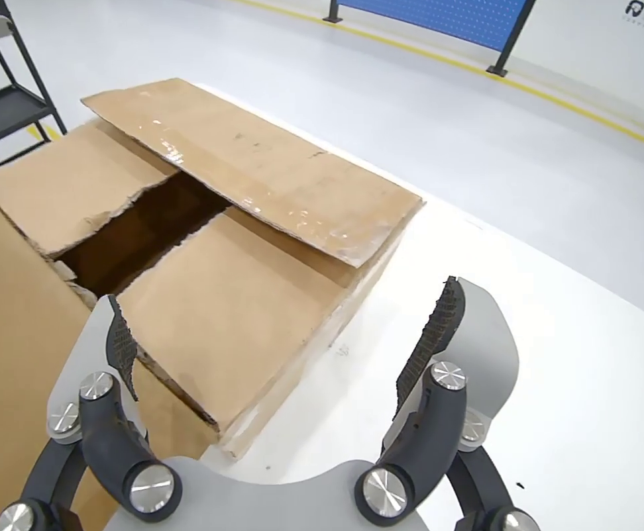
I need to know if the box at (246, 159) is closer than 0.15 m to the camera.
no
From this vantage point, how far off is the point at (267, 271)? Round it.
About 0.2 m.
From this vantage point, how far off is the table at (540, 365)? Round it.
About 0.4 m from the camera.
